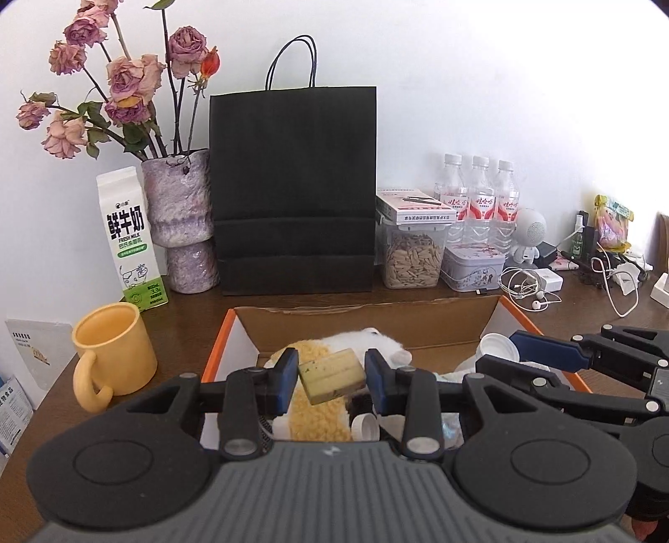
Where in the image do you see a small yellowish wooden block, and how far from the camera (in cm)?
(331, 375), 12.7 cm

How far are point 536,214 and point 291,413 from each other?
0.614 meters

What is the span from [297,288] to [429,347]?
0.772 ft

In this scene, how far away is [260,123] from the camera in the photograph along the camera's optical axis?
0.407 metres

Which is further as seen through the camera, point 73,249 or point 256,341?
point 73,249

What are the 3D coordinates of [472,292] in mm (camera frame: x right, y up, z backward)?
(243, -22, -505)

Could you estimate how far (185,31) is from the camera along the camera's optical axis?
0.271 meters

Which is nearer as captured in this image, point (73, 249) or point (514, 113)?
point (514, 113)

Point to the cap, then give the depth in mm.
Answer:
(497, 348), 171 mm

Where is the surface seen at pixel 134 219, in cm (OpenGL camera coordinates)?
(-30.1, 9.1, -40.0)

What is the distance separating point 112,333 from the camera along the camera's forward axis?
321 mm

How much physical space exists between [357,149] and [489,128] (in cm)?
31.4

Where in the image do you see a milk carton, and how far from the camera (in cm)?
(129, 238), 40.3 cm

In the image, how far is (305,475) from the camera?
5.0 cm

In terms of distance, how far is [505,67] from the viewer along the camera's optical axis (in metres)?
0.456

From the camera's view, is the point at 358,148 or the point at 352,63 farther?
the point at 352,63

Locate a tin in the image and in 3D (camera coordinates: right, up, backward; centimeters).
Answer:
(472, 267), at (23.6, 1.9, -49.1)

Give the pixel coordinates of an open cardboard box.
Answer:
(359, 322)

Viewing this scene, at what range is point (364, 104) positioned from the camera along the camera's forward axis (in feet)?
1.283

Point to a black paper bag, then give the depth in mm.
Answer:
[292,188], 447 mm

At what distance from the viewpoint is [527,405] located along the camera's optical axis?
0.069 meters

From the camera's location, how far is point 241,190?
445mm

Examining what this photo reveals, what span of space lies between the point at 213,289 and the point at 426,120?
0.495 metres
